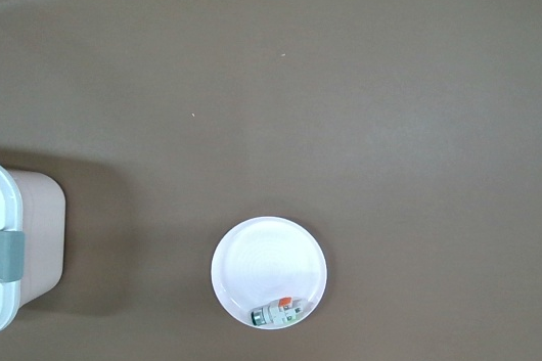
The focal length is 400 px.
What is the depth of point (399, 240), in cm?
63.6
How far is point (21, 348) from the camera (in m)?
0.67
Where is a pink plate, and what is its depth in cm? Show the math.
Location: (262, 258)
Edges: (211, 273), (327, 273)
Size in the image = 327 - 211 = 116 px
Real size ≈ 18.6 cm
Depth = focal length · real size / size in the image = 400 · 18.6 / 116 = 64.1 cm
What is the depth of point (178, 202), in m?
0.63
